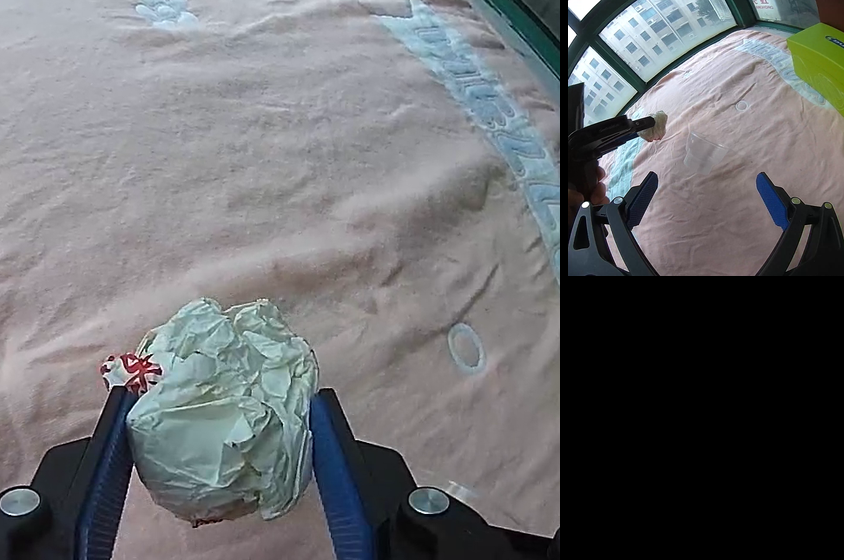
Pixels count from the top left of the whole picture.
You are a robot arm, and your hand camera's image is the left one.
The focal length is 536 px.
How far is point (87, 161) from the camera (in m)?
0.242
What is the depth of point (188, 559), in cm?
17.4
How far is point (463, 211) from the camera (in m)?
0.301
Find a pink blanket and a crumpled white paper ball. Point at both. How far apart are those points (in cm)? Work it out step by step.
Pink blanket: pixel (45, 154), depth: about 23.8 cm
Crumpled white paper ball: pixel (228, 417), depth: about 10.8 cm
Difference in the image plane: about 11.9 cm
Depth difference = 23.8 - 10.8 = 13.0 cm
Distance = sqrt(difference in the image plane^2 + depth difference^2) = sqrt(11.9^2 + 13.0^2) = 17.6 cm
